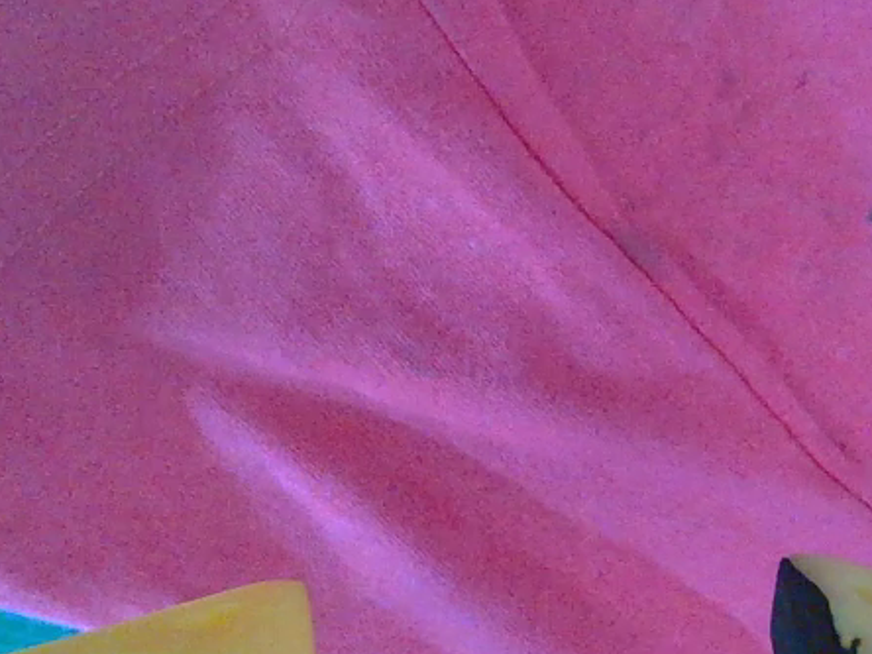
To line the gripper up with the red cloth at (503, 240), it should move 1 centimetre left and 3 centimetres up.
